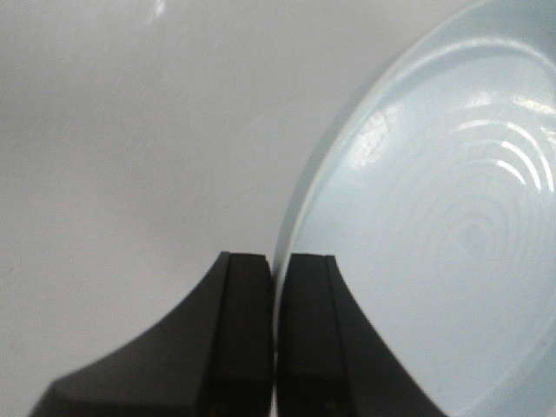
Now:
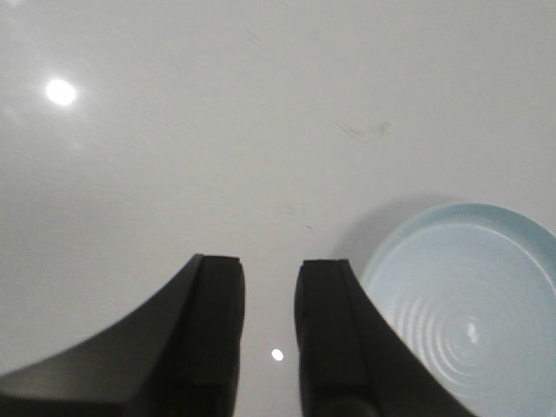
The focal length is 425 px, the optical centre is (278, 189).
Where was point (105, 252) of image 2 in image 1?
[339, 41]
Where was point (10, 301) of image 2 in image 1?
[240, 53]
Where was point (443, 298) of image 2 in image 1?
out of view
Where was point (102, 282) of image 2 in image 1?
[327, 70]
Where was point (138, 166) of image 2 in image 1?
out of view
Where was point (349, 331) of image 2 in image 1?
on the gripper
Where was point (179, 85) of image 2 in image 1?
out of view
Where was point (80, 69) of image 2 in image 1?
out of view
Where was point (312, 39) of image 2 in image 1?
out of view
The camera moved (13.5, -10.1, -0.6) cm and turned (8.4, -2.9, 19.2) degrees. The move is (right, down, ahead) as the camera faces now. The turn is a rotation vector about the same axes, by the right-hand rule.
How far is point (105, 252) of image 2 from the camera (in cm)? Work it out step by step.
In image 1: (339, 41)
Lens distortion: small
With the camera's turn undone = (339, 41) rotated by (-8.4, 2.9, -19.2) degrees = (317, 92)
Parallax in x = 317 - 105 = 212 px
Pixels from centre = 317 - 278 = 39 px
Depth = (focal length * move right - pixels from centre * move ahead) / parallax = (425 * 13.5 - 39 * (-0.6)) / 212 = (5737.5 - (-23.4)) / 212 = 5760.9 / 212 = 27.2 cm
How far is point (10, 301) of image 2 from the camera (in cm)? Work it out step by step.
In image 1: (240, 53)
Lens distortion: small
With the camera's turn undone = (240, 53) rotated by (-8.4, 2.9, -19.2) degrees = (231, 134)
Parallax in x = 231 - 10 = 221 px
Pixels from centre = 231 - 278 = -47 px
Depth = (focal length * move right - pixels from centre * move ahead) / parallax = (425 * 13.5 - (-47) * (-0.6)) / 221 = (5737.5 - 28.2) / 221 = 5709.3 / 221 = 25.8 cm
